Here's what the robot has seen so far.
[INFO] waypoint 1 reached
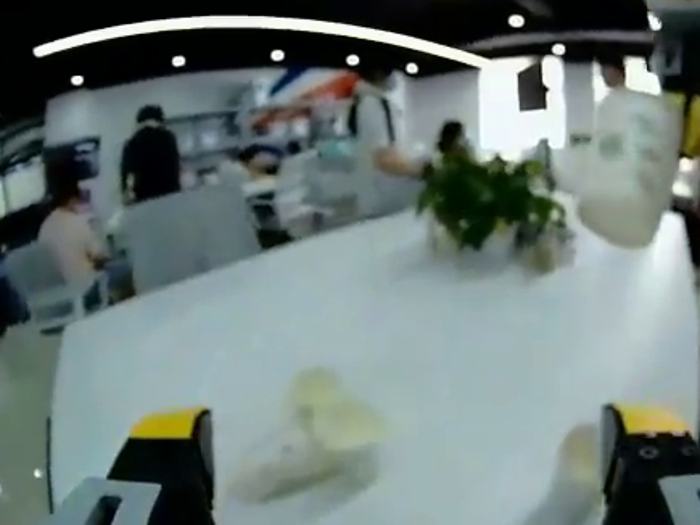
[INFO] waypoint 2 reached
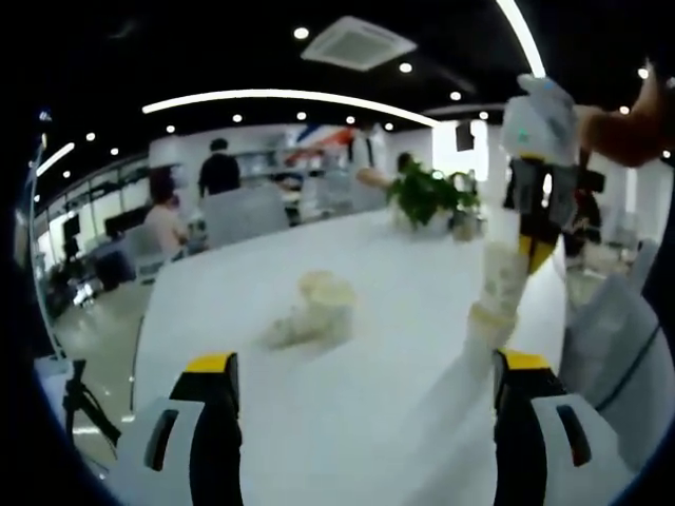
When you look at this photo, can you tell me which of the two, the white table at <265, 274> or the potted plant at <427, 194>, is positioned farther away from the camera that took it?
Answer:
the potted plant
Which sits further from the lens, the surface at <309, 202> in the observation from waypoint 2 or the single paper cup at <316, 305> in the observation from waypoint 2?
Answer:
the surface at <309, 202> in the observation from waypoint 2
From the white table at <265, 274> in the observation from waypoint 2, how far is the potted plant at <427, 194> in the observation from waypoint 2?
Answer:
24.4 inches
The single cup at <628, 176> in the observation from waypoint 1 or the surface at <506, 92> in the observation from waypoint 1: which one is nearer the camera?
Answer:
the single cup at <628, 176> in the observation from waypoint 1
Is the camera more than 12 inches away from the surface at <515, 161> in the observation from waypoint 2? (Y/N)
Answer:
N
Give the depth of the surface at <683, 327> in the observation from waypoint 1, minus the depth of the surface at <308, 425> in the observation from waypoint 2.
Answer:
8.6 inches
